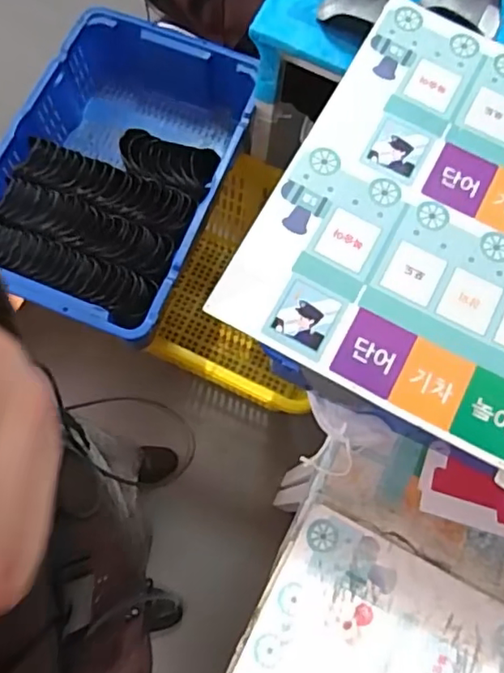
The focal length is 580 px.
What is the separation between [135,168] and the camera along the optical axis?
116.3 centimetres

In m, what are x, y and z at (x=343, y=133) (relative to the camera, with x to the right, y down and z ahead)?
(0.115, -0.261, 0.743)

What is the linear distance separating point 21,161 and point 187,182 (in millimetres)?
335

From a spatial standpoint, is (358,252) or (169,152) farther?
(169,152)

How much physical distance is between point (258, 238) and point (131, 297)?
443mm

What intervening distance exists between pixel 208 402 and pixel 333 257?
934 mm

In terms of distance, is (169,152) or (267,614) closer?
(267,614)

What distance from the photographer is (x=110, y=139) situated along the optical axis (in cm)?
132.0

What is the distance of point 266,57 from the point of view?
1077 mm

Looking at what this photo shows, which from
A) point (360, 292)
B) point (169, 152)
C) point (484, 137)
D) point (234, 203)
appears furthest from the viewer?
point (234, 203)

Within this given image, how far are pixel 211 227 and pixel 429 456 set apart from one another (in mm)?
1049

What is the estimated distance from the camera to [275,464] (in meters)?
1.490

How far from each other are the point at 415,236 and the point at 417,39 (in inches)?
11.68

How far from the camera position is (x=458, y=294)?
0.687 metres

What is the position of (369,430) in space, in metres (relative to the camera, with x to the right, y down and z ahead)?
(0.159, 0.128, 0.801)

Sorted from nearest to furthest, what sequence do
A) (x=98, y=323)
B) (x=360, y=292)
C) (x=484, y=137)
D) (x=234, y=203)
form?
(x=360, y=292) < (x=484, y=137) < (x=98, y=323) < (x=234, y=203)

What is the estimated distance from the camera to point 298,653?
706mm

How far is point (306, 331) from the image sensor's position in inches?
26.17

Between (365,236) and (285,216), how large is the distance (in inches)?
3.90

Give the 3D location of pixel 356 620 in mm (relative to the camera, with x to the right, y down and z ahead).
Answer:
(126, 350, 724)

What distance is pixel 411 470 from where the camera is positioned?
79.3 cm

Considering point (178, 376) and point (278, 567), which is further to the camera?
point (178, 376)

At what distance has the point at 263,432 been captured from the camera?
4.990ft
